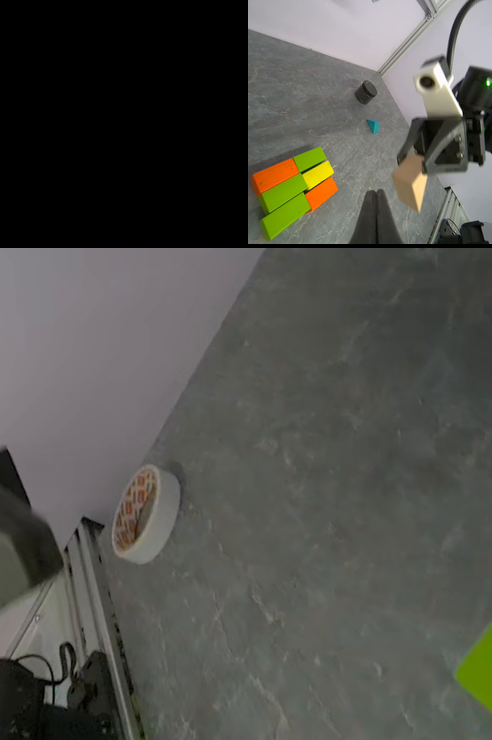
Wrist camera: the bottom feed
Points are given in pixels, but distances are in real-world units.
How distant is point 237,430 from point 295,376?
0.224 ft

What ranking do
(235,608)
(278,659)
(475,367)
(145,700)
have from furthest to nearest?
(145,700) → (235,608) → (278,659) → (475,367)

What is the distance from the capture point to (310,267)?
528mm

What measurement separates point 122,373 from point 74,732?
373 mm

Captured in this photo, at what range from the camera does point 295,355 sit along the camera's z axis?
1.637 feet

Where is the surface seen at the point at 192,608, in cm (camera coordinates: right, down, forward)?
(-4.6, 8.9, 48.8)

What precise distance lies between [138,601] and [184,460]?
0.445ft

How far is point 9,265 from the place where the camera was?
59.0 cm

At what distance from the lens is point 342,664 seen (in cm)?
35.2

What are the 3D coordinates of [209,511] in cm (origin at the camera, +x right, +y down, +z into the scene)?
(-3.5, 1.5, 52.2)

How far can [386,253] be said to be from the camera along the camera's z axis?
17.94 inches

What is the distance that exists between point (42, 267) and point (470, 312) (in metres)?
0.42

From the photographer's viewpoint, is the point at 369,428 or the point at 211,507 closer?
the point at 369,428

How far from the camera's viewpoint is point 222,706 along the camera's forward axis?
16.40 inches

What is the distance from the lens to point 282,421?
48.2 centimetres

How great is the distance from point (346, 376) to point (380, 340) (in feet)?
0.10

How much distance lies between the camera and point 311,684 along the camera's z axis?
365 millimetres

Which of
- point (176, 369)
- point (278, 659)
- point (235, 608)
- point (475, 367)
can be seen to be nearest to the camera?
point (475, 367)

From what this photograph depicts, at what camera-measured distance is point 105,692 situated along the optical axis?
538mm

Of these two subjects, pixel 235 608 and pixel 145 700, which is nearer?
pixel 235 608

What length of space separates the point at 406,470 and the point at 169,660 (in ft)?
0.78

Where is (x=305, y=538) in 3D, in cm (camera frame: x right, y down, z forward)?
(3.6, 2.9, 41.4)

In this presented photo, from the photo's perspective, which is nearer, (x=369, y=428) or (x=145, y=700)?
(x=369, y=428)
